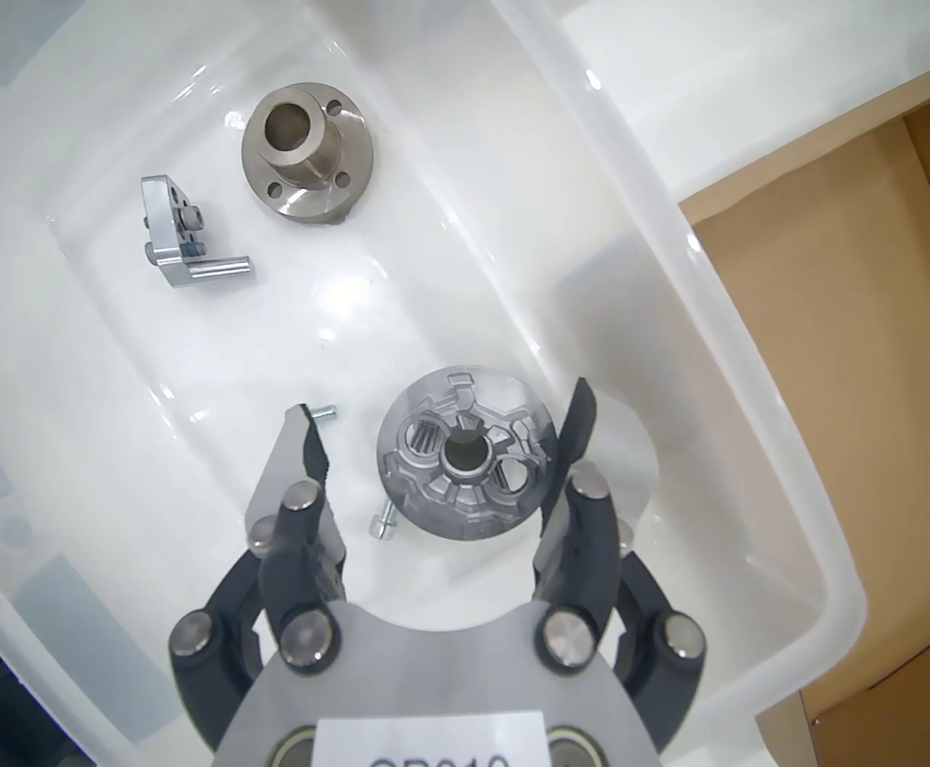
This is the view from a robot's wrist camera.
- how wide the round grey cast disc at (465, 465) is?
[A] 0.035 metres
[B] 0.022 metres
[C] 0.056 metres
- [C] 0.056 metres
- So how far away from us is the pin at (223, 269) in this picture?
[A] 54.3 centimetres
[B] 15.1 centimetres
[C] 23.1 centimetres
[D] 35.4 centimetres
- [B] 15.1 centimetres
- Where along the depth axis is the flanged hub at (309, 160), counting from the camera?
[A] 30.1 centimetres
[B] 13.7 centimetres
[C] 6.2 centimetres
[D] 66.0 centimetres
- [B] 13.7 centimetres
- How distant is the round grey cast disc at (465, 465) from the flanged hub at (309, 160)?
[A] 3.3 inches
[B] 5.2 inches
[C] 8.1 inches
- [B] 5.2 inches
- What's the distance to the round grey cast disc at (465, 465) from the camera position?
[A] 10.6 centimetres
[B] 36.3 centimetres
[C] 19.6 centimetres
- [A] 10.6 centimetres
